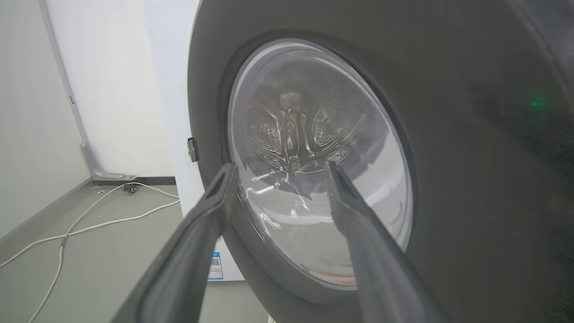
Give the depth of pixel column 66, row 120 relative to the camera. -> The range from the camera to pixel column 66, row 120 is 93.0 centimeters.
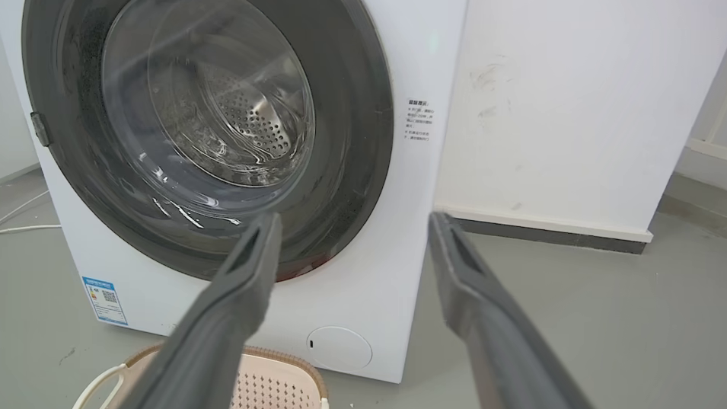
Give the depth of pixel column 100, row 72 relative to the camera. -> The range from the camera to pixel column 100, row 72 is 48.0 centimeters.
